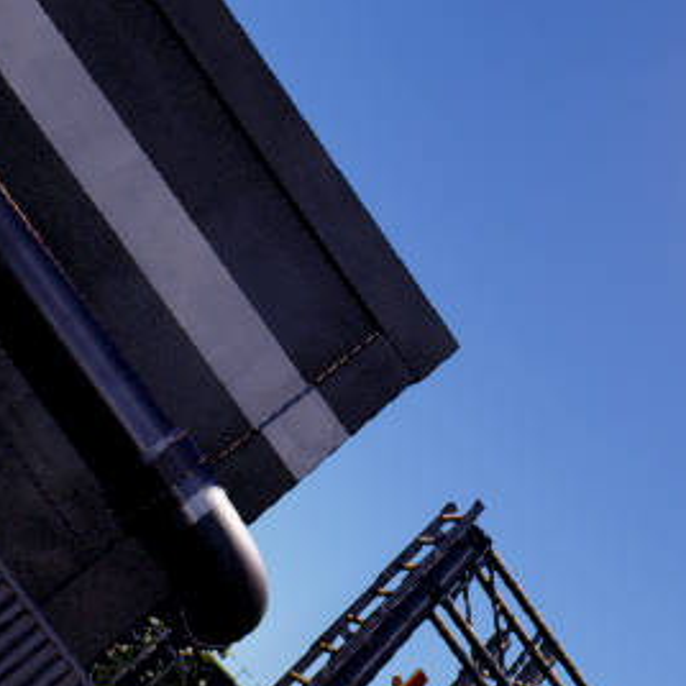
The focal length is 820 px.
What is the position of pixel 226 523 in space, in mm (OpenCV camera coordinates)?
(-1307, 2092, 11162)

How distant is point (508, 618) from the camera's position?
13056mm

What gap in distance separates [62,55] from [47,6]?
793mm

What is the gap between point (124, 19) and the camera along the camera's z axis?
42.6 feet

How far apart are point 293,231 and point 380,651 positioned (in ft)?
20.4

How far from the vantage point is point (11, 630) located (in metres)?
7.13

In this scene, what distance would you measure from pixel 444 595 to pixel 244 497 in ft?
10.1

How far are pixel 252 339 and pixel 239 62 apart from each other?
447 cm

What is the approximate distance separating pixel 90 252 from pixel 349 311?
12.9 ft

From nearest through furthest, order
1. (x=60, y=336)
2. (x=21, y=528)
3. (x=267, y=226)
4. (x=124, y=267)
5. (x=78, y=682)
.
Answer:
(x=78, y=682), (x=60, y=336), (x=21, y=528), (x=124, y=267), (x=267, y=226)

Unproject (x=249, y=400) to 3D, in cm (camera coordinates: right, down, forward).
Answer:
(-125, 71, 1291)

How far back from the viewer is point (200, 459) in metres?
11.2

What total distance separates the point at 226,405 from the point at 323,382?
1.44 meters

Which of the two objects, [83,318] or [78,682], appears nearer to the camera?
[78,682]

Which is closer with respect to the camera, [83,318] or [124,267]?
[83,318]

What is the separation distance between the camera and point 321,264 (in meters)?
13.6

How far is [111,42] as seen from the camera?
12864mm

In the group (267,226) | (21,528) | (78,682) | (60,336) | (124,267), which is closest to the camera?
(78,682)

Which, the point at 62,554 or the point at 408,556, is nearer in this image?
the point at 62,554

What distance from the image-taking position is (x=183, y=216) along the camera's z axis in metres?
12.9

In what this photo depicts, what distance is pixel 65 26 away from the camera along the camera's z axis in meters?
12.6

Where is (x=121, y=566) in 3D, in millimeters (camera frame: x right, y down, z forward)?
(-2639, 2668, 11813)

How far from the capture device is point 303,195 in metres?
13.4
